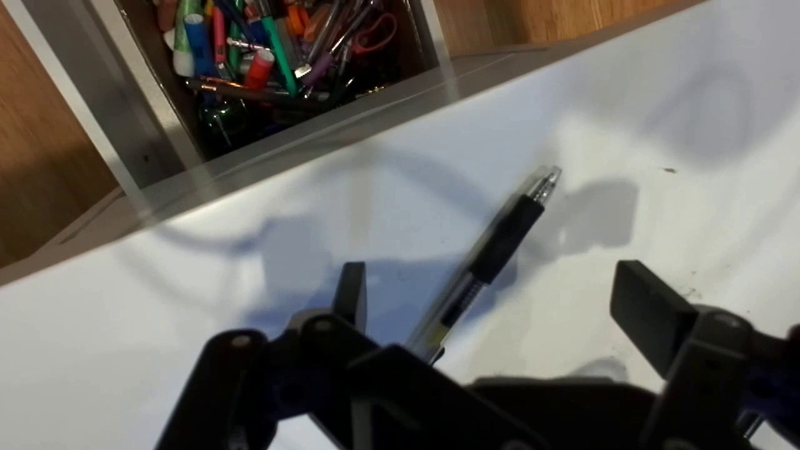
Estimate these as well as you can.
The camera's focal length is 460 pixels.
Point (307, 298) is 0.0 cm above the table.
